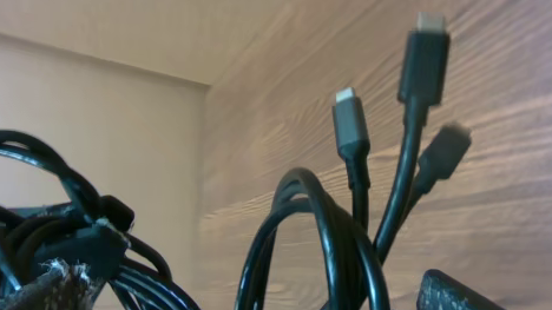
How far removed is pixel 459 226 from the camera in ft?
1.240

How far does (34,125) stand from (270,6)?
67.1 centimetres

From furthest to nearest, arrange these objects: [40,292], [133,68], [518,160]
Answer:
[133,68]
[518,160]
[40,292]

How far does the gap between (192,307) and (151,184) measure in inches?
37.47

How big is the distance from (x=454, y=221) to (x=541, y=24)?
0.191m

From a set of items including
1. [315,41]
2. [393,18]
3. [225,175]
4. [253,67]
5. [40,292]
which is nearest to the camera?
[40,292]

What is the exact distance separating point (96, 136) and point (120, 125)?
2.84 inches

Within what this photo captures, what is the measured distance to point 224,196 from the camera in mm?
909

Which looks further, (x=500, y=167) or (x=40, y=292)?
(x=500, y=167)

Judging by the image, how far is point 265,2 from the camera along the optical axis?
0.773 metres

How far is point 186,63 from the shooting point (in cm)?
100.2

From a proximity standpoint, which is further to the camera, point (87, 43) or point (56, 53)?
point (56, 53)

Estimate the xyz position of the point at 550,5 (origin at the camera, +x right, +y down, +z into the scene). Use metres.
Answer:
(0.232, -0.127, 0.331)

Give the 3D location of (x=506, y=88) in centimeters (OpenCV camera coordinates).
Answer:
(20.9, -6.0, 35.4)

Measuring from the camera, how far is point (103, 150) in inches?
39.87

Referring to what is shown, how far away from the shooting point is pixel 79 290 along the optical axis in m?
0.083

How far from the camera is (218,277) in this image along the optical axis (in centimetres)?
88.2

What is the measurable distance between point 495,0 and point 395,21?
0.428 feet

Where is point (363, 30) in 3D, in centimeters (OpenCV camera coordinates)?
(12.3, -17.6, 54.2)

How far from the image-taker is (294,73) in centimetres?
69.9

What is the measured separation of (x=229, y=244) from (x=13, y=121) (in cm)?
63.0

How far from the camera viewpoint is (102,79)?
1.049 metres

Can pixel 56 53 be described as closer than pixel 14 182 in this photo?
No
